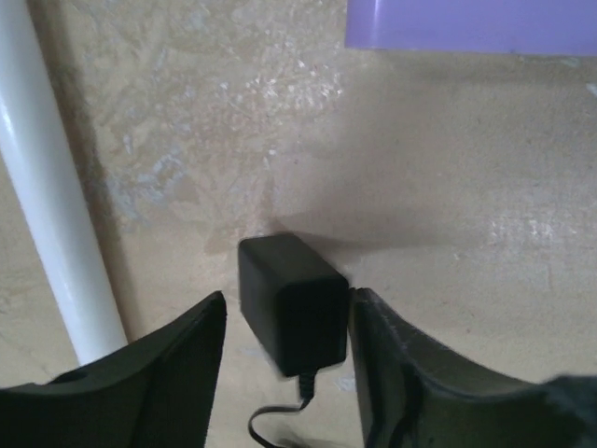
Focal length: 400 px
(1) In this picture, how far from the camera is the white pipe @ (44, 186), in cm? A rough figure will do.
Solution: Roughly 18 cm
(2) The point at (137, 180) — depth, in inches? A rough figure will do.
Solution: Roughly 8 in
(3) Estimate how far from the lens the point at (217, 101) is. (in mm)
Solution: Roughly 163 mm
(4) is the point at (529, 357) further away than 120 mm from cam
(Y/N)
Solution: Y
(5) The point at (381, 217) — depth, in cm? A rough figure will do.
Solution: Roughly 16 cm
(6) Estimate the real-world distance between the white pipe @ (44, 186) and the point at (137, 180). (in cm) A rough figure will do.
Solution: Roughly 4 cm
